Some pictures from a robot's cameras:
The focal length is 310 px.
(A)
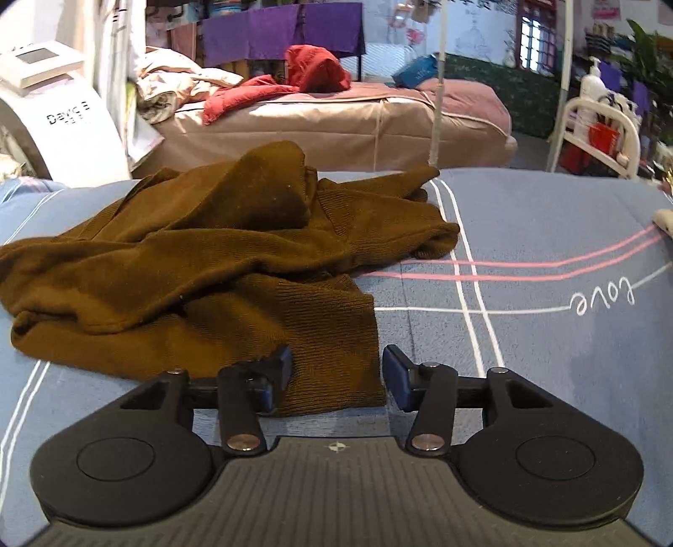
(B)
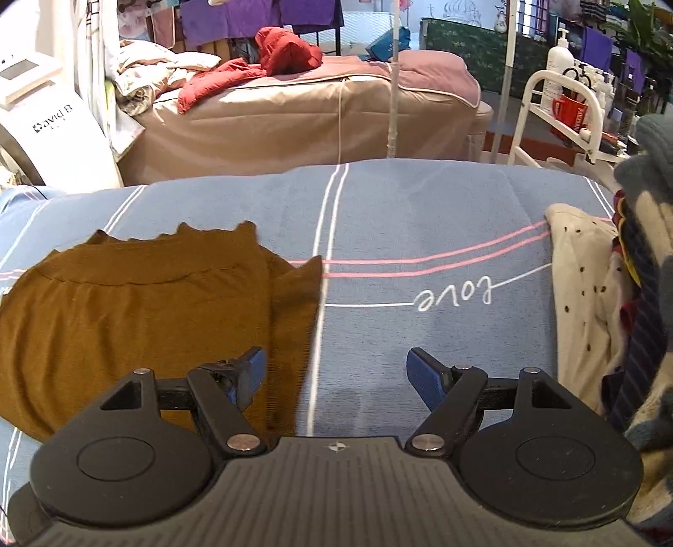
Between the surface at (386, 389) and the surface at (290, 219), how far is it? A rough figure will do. 194 mm
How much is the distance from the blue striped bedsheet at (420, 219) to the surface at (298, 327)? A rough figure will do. 156 mm
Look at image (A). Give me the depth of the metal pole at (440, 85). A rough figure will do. 654 mm
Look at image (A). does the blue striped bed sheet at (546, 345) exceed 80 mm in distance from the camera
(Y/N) Y
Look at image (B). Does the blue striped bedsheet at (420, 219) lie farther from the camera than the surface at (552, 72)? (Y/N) N
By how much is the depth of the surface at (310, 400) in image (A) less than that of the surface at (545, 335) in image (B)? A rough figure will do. 49 mm
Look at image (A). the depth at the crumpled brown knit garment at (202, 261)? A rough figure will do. 171 mm
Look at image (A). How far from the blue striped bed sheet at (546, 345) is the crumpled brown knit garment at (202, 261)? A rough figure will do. 210 mm
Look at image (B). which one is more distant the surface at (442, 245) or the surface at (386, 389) the surface at (442, 245)
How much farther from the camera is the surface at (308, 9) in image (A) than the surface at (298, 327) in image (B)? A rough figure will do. 1033 mm
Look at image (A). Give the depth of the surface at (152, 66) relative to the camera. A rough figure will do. 773 mm
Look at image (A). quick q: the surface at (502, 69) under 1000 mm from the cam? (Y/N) N
